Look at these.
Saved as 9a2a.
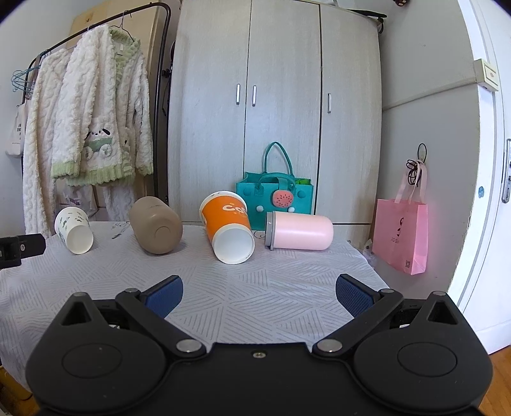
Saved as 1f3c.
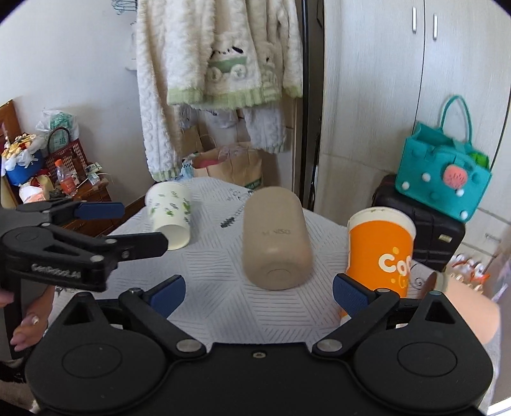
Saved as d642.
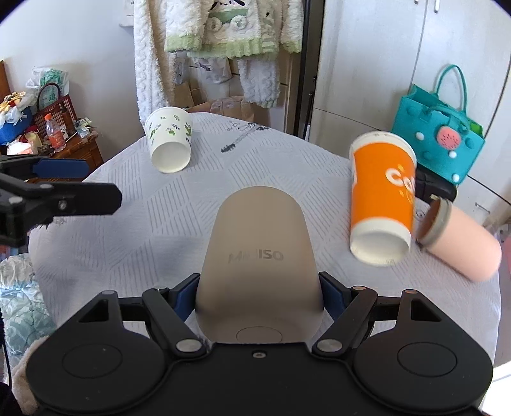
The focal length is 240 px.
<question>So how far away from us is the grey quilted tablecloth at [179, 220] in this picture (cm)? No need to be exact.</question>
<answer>25 cm, roughly.</answer>
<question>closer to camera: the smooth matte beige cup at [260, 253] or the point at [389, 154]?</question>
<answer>the smooth matte beige cup at [260, 253]</answer>
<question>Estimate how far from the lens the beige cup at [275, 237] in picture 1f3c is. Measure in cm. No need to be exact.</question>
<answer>It's 23 cm away.</answer>
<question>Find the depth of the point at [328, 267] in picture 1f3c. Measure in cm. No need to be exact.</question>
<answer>It's roughly 29 cm from the lens.</answer>
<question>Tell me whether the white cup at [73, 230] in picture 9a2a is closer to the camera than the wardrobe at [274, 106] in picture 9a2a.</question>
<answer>yes</answer>
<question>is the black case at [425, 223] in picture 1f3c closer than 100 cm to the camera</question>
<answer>yes</answer>
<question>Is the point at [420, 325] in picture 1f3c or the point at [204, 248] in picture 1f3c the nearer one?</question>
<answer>The closer one is the point at [420, 325] in picture 1f3c.</answer>
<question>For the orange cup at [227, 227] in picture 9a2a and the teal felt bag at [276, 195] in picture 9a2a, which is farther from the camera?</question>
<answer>The teal felt bag is further away.</answer>
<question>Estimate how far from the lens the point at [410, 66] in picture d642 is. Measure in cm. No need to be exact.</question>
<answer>Estimated at 56 cm.</answer>
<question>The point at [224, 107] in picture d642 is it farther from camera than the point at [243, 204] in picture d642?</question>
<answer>yes</answer>
